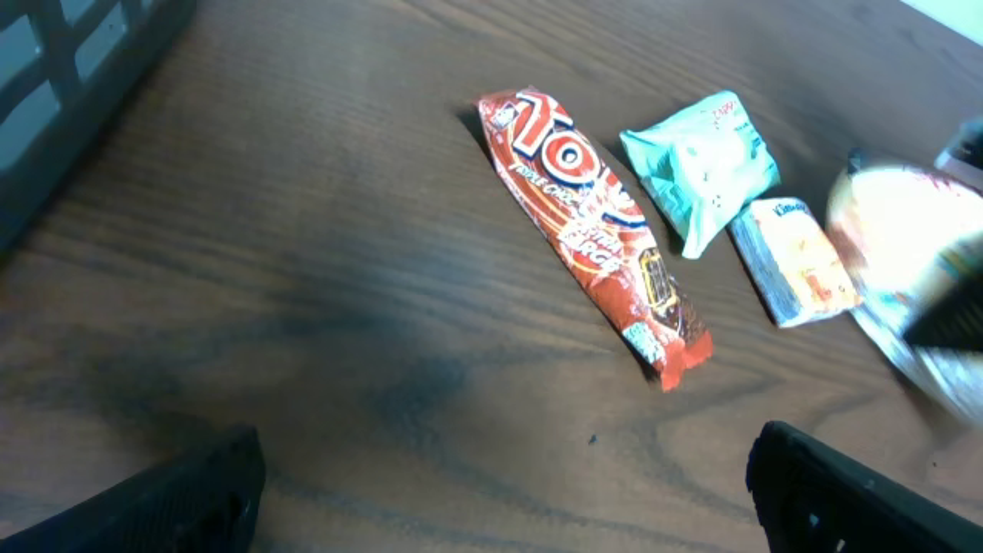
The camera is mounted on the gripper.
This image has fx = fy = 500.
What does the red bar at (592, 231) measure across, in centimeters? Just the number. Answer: 4.4
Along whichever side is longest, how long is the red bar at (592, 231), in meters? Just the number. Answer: 0.163
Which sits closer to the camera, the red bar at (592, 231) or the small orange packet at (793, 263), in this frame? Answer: red bar
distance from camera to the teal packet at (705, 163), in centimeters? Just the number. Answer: 28.1
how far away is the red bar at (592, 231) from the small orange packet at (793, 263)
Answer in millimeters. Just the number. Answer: 135
